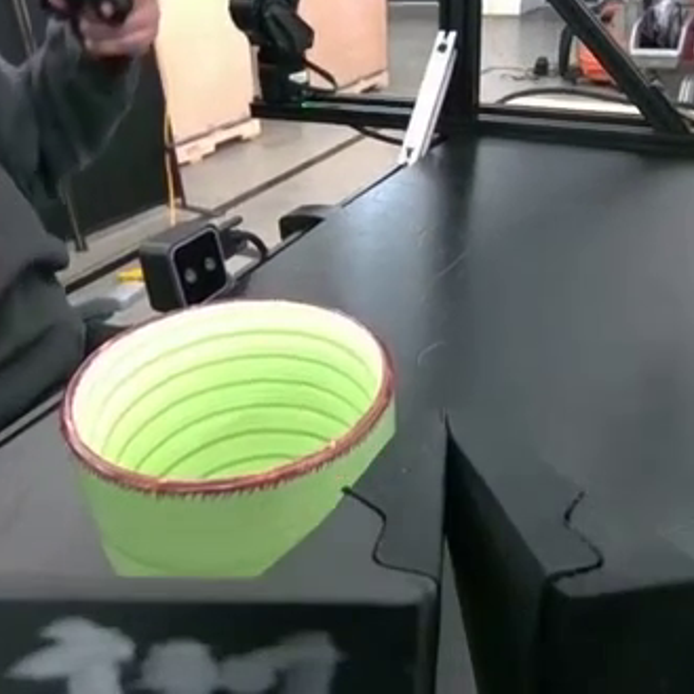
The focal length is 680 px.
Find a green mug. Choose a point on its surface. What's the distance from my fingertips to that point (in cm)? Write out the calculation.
Where the fingertips would meet: pixel (438, 430), depth ≈ 10.9 cm
Green mug: pixel (226, 416), depth ≈ 22.8 cm
Forward = object depth − fingertip depth = 22.8 − 10.9 = 11.9 cm
Right of the fingertips ≈ -5.9 cm
Down from the fingertips ≈ 1.6 cm
Distance = √(forward² + right² + down²) = √(11.9² + (-5.9)² + 1.6²) = 13.4 cm
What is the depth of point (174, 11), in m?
2.98
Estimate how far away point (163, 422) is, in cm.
21.0
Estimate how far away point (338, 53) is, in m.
3.63
